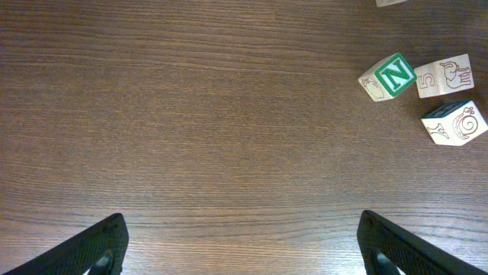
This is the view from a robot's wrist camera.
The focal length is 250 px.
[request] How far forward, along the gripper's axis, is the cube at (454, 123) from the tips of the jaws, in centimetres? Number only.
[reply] 13.4
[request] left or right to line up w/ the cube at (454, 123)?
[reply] right
